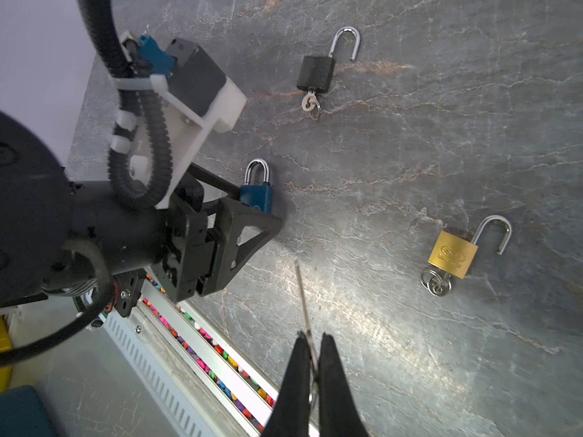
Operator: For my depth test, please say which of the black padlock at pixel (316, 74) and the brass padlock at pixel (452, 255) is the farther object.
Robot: the black padlock
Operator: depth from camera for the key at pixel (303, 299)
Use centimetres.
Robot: 23.0 cm
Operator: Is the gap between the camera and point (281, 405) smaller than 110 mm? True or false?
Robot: true
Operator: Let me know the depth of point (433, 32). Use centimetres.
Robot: 18.6 cm
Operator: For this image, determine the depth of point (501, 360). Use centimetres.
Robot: 15.5 cm
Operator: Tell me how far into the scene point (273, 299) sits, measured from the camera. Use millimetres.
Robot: 253 mm
